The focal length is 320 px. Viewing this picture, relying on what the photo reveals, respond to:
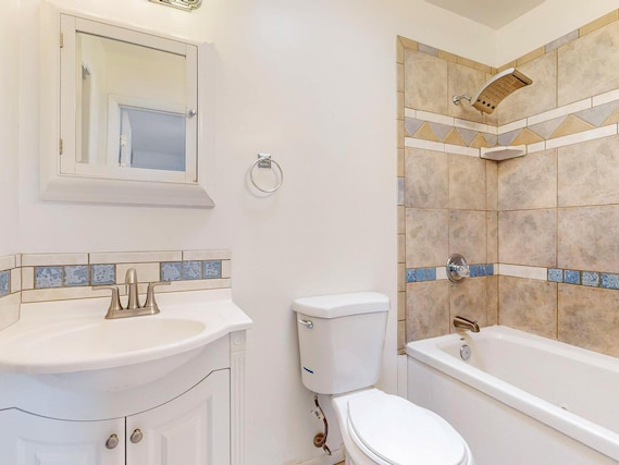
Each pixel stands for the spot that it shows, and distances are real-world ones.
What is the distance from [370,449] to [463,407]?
651mm

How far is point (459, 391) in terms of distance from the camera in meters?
1.46

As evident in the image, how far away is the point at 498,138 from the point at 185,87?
1.91 m

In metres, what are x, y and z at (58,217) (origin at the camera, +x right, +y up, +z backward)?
(-0.87, 0.05, -1.10)

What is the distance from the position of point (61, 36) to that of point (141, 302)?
955mm

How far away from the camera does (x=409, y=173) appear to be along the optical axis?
5.82 ft

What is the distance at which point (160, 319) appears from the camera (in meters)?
1.10

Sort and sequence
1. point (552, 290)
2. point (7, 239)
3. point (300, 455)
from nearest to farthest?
1. point (7, 239)
2. point (300, 455)
3. point (552, 290)

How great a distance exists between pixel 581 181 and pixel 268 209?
1607mm

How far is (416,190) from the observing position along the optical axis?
179cm

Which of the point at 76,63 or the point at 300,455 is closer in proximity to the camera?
the point at 76,63

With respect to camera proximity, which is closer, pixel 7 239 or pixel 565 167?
pixel 7 239

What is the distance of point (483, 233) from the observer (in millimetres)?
2034

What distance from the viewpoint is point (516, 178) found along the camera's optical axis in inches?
78.0

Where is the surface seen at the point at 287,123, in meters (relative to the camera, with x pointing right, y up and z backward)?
(-0.10, 0.50, -1.48)

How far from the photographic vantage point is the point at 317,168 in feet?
5.06

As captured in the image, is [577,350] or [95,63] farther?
[577,350]

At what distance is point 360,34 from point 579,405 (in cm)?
210

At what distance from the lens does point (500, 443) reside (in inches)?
50.6

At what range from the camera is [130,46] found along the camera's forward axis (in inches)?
46.4

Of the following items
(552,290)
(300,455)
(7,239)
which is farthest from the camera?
(552,290)

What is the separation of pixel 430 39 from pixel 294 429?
2181 mm

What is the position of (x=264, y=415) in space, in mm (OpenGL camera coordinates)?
(-199, -808, -1421)
